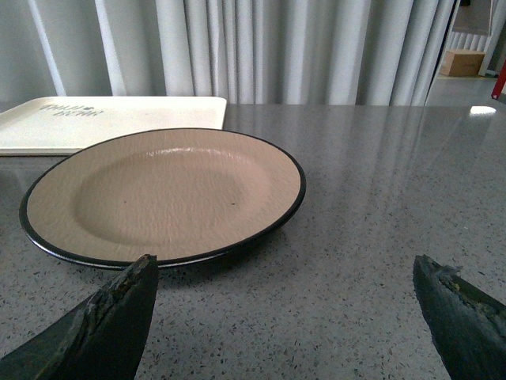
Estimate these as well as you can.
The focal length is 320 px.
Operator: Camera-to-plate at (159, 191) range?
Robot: approximately 29.6 cm
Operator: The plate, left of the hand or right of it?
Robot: left
